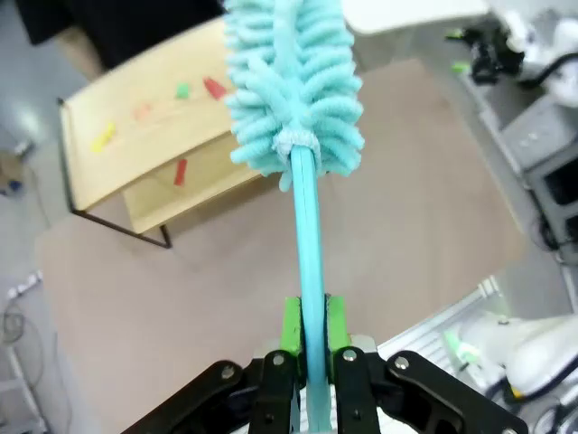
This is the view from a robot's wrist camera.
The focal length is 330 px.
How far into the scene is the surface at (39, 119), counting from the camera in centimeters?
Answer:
roughly 178.9 cm
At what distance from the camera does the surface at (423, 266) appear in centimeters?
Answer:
roughly 69.5 cm
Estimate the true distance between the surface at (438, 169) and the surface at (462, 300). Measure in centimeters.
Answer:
roughly 37.2 cm
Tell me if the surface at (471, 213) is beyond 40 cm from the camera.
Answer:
yes
